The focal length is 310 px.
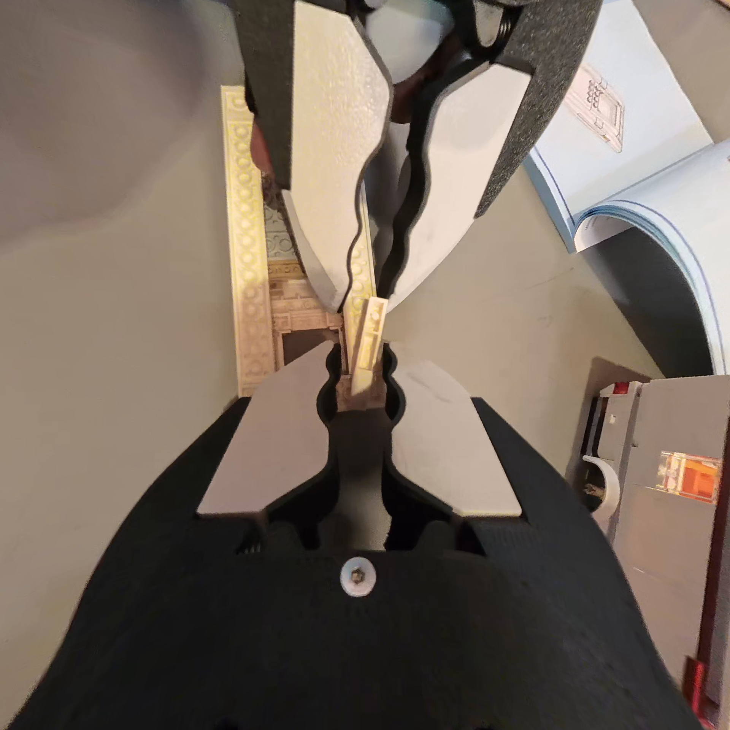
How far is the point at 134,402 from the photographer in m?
0.138

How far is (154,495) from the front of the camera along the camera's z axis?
0.066m

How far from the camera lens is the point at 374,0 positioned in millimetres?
74

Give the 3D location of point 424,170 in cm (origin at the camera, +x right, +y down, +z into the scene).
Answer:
(2.0, -6.5, 10.2)

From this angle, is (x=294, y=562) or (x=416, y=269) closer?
(x=294, y=562)

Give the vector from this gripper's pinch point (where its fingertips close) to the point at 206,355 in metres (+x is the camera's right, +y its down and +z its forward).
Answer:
(-0.074, 0.004, 0.000)

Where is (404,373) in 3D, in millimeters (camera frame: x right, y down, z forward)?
(14, 3, 105)

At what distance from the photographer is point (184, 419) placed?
14.0 cm

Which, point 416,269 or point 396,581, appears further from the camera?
point 416,269

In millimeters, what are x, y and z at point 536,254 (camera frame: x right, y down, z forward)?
(99, -63, 176)

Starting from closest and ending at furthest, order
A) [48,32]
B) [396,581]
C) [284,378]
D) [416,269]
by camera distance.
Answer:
[396,581], [284,378], [416,269], [48,32]

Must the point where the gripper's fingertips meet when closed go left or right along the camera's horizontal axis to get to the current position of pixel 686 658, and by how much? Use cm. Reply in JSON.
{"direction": "right", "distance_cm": 10.5}

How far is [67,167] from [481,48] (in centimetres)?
18.4

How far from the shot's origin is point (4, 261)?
0.137 metres

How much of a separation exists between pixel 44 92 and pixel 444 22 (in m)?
0.190

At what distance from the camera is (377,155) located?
0.169 meters

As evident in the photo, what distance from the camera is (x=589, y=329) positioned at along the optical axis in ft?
0.573

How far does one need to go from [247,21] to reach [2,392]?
168mm

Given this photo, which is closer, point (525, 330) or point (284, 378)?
point (284, 378)

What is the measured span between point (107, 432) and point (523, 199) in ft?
0.806

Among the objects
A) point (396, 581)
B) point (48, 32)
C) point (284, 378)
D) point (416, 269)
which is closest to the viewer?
point (396, 581)

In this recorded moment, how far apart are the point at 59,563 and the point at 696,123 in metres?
0.419

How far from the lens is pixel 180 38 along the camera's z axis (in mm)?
161

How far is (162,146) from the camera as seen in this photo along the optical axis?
15.3 centimetres

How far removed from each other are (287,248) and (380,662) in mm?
150

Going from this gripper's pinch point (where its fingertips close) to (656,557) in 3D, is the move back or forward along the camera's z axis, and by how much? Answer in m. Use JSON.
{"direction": "back", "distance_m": 0.027}

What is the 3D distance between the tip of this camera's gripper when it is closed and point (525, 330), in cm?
9.4
